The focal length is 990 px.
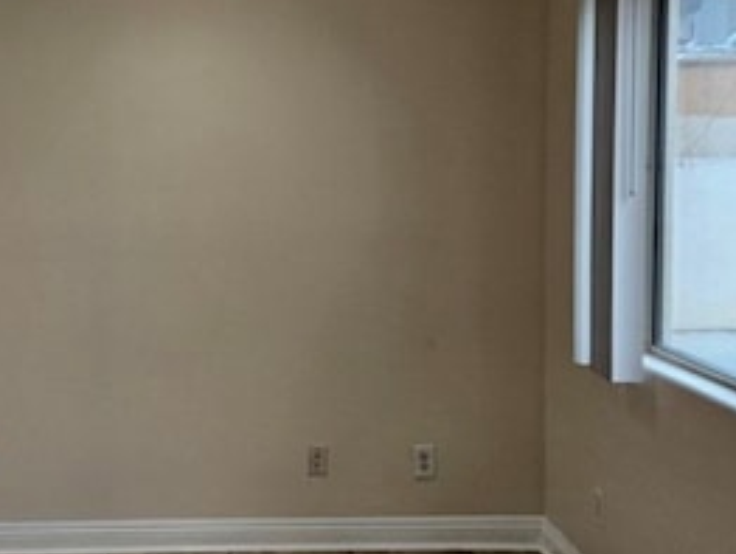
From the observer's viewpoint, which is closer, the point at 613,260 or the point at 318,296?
the point at 613,260

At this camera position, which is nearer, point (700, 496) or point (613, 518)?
point (700, 496)

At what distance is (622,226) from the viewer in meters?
3.21

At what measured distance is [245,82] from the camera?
3.73 meters

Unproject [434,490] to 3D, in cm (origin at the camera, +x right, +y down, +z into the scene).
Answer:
(24, 83, 403)

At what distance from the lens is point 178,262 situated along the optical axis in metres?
3.77

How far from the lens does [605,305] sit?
3.23 metres

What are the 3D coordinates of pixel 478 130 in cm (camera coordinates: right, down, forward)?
(41, -56, 391)

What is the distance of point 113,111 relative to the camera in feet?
12.0

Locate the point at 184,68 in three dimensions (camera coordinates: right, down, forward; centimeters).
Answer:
(-70, -79, 369)

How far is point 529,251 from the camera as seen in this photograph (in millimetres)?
3989

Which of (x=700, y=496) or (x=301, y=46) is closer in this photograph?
(x=700, y=496)

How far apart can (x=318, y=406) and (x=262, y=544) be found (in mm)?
585

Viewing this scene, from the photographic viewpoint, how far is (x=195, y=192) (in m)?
3.74

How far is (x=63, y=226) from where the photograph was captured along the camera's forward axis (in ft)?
12.1

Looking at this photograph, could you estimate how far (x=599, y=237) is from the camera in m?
3.33

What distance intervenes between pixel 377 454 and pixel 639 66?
1749mm

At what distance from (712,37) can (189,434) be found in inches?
89.5

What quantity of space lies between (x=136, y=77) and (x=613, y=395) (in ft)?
6.62

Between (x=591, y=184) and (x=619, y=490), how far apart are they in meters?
0.99

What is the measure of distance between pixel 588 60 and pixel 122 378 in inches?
80.1
